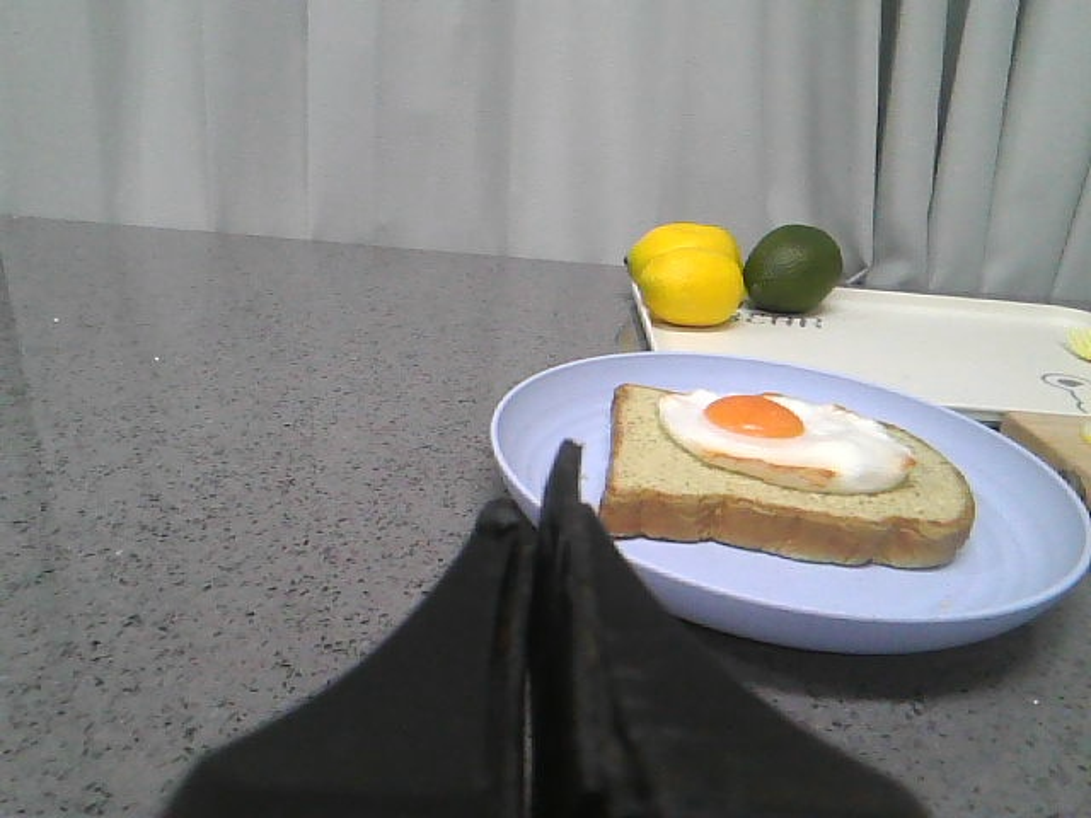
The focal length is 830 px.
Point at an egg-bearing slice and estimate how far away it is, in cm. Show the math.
Position in the image: (786, 442)
Endpoints: (659, 416), (912, 465)
Apparent size = √((912 - 659)² + (465 - 416)²) = 258 px
Real size ≈ 9.9 cm
Depth = focal length · real size / apparent size = 830 · 9.9 / 258 = 31.8 cm
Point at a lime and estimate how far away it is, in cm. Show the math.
Position in the image: (793, 268)
Endpoints: (792, 225), (792, 312)
Apparent size = 312 - 225 = 87 px
Real size ≈ 6.7 cm
Depth = focal length · real size / apparent size = 830 · 6.7 / 87 = 63.9 cm
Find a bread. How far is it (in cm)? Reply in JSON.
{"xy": [660, 495], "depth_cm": 30.4}
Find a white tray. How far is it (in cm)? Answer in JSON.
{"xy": [986, 358], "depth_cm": 58.1}
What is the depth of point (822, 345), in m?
0.58
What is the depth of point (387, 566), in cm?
28.9
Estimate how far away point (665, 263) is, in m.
0.58
